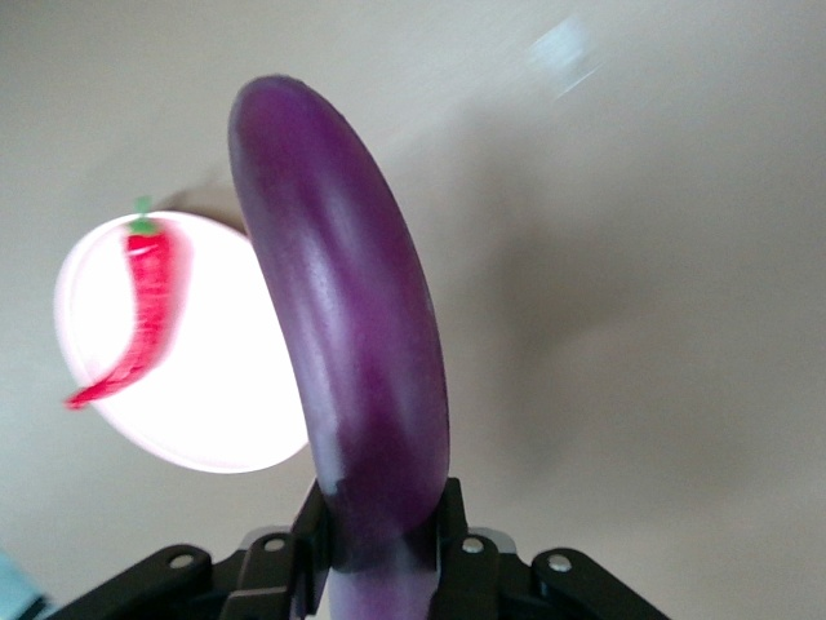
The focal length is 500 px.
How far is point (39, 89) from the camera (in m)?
0.32
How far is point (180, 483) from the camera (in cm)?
43.4
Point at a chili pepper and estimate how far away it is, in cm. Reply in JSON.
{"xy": [147, 246], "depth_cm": 30.8}
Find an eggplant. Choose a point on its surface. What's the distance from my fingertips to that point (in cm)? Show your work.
Where the fingertips would meet: at (385, 504), depth: about 16.4 cm
Eggplant: at (333, 248), depth: about 10.8 cm
Ahead = object depth - fingertip depth = 10.8 - 16.4 = -5.6 cm
Right of the fingertips: about -0.8 cm
Down from the fingertips: about -7.7 cm
Straight-line distance = sqrt(ahead^2 + right^2 + down^2) = sqrt((-5.6)^2 + (-0.8)^2 + (-7.7)^2) = 9.6 cm
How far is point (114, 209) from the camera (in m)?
0.34
